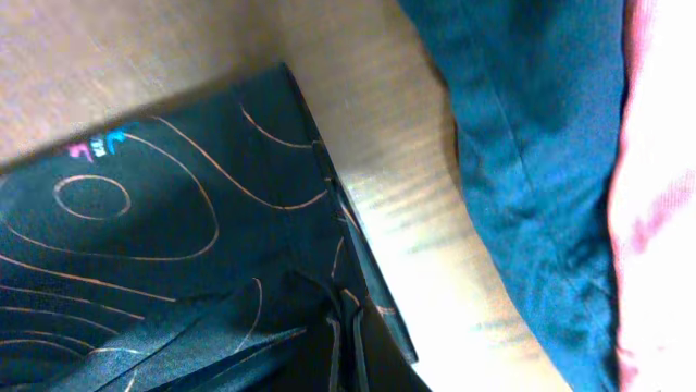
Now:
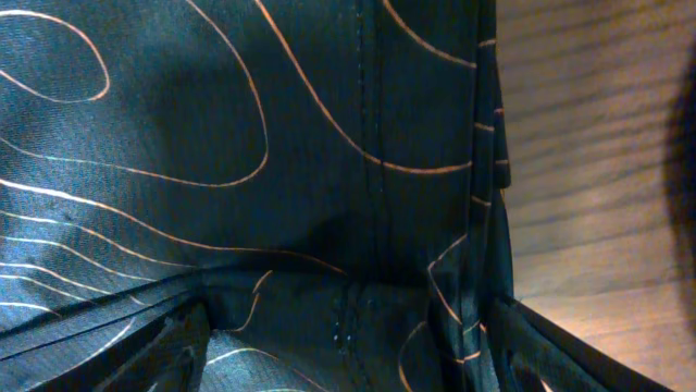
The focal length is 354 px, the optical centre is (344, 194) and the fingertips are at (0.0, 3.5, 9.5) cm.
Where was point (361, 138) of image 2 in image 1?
[269, 199]
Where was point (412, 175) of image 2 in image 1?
[302, 208]
